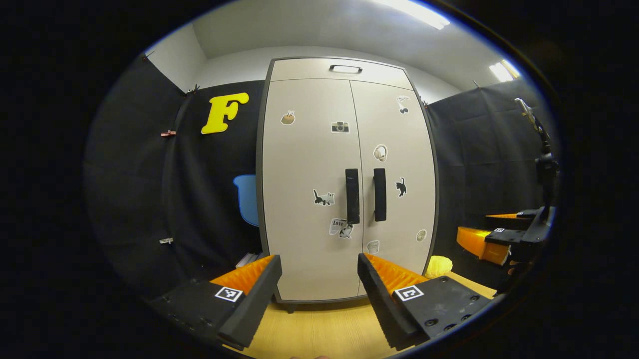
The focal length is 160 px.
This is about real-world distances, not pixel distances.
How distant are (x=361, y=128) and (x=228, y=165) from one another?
724 millimetres

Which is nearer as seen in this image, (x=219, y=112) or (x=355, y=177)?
(x=355, y=177)

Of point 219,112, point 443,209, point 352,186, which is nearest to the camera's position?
point 352,186

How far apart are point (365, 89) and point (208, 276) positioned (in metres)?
1.421

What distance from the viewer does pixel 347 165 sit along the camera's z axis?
40.2cm

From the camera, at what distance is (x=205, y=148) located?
2.488 ft

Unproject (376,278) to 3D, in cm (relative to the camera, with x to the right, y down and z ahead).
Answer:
(4.4, 8.3, 9.4)

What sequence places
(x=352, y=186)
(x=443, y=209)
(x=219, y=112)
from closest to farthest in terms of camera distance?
1. (x=352, y=186)
2. (x=443, y=209)
3. (x=219, y=112)

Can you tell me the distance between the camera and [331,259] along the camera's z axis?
1.293 feet

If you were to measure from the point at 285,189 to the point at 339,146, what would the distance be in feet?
0.617

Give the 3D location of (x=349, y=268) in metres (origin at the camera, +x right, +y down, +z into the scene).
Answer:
(0.093, 0.284, 0.394)

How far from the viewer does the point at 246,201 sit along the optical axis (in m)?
0.795

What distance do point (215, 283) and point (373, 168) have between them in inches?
16.32

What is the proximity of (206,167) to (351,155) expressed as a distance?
81.0 cm

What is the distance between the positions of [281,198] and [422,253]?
0.482m

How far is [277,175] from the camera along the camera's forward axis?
0.398 m

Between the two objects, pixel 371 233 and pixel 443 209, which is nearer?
pixel 371 233

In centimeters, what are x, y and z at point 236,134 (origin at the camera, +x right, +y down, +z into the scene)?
(-46.3, -30.8, 79.8)

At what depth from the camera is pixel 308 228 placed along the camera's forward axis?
0.396 meters

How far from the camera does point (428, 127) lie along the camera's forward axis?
0.404 m

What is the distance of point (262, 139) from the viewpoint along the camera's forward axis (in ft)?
1.309

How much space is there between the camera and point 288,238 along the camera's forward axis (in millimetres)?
394

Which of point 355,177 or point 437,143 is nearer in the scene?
point 355,177
